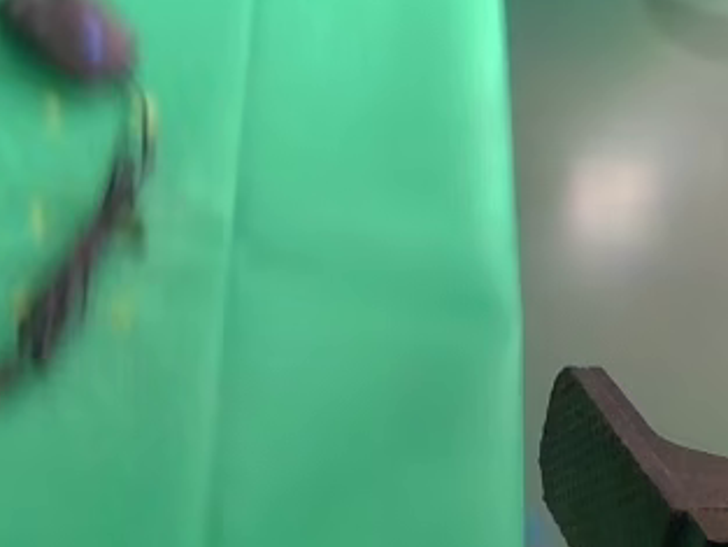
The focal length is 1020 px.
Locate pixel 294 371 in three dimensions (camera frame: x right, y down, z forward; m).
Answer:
(-0.039, 0.053, 0.543)

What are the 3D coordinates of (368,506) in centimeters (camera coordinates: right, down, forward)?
(0.1, 11.7, 51.1)

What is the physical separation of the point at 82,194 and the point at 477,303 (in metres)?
0.235

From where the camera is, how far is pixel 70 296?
54.5 cm

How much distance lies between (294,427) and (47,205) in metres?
0.196

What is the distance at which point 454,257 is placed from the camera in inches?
23.46

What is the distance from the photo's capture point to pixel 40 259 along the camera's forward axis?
0.555 meters

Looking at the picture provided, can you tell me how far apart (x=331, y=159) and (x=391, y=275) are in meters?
0.086

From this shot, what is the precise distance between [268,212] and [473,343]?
13.7 cm

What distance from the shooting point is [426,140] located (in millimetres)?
637

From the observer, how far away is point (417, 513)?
51.3 cm

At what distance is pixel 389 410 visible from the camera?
0.540m

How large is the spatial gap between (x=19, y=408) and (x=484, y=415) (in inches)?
9.60

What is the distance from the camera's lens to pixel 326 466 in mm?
518

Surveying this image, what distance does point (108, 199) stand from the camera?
0.582m

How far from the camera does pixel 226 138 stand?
0.617 metres

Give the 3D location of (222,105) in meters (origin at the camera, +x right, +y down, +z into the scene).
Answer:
(-0.090, -0.104, 0.630)
